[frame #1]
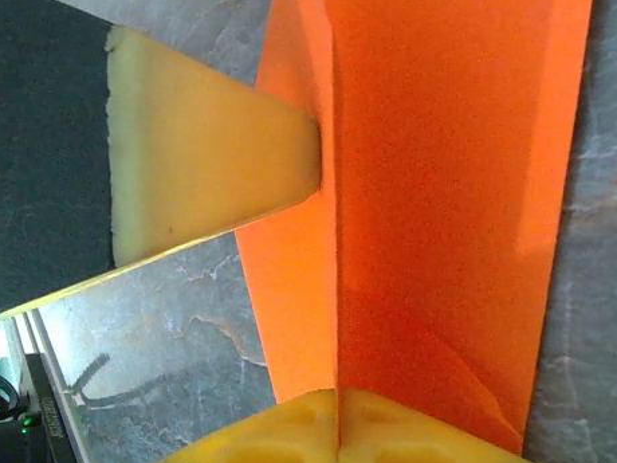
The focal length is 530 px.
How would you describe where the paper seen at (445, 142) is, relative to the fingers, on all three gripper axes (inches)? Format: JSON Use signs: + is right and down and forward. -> {"right_in": 0.7, "down_in": -1.8, "forward_in": 0.7}
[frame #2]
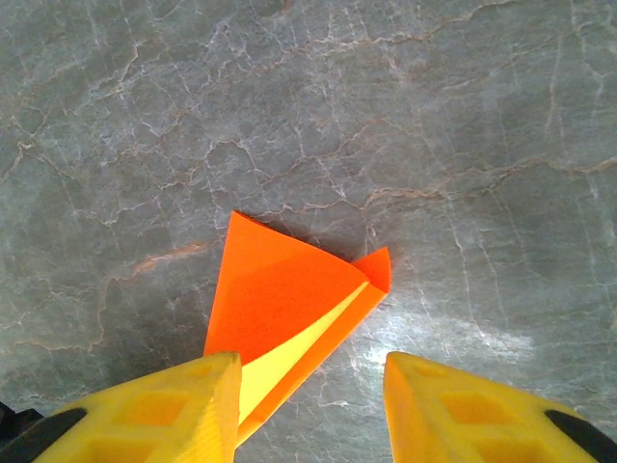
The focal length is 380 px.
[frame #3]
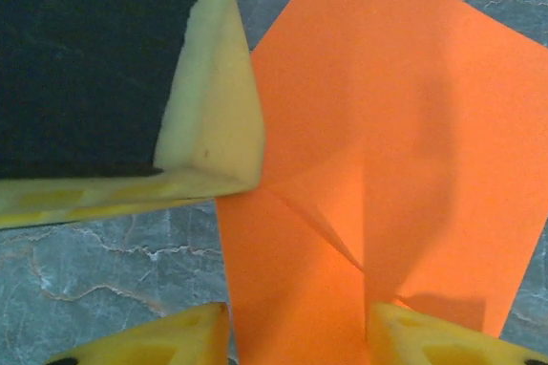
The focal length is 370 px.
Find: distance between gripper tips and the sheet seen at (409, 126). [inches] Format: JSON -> {"estimate_in": 2.8}
